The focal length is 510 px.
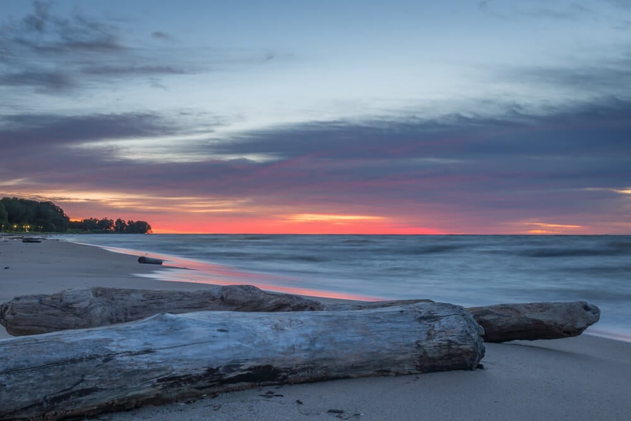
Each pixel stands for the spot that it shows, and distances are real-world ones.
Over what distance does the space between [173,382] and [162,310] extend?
1435mm

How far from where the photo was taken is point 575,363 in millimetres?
4020

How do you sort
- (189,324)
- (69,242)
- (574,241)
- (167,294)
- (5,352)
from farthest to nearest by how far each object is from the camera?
(574,241)
(69,242)
(167,294)
(189,324)
(5,352)

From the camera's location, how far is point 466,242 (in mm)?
50469

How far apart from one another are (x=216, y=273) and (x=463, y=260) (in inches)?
549

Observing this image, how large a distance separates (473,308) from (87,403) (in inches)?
124

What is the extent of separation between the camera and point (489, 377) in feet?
10.9

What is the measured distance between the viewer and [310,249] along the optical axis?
37594 mm

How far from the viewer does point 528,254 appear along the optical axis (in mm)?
28453

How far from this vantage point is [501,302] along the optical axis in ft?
31.2

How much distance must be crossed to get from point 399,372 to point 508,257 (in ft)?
81.2

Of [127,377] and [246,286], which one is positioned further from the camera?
[246,286]

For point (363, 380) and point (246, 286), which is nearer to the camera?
point (363, 380)

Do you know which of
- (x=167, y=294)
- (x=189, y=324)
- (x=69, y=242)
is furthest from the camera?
(x=69, y=242)

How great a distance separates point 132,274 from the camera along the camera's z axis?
36.6ft

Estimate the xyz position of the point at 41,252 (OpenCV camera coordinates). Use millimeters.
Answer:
(-9996, 1518, 18609)

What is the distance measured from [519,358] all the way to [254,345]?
2.28 m

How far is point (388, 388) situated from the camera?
9.83ft

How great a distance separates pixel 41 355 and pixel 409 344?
80.1 inches

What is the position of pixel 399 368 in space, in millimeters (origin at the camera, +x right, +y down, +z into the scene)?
(524, 986, 3178)

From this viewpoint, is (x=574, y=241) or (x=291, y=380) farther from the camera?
(x=574, y=241)

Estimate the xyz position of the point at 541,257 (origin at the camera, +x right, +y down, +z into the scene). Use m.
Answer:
(11.47, 2.37, 25.95)

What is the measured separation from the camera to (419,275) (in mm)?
16203
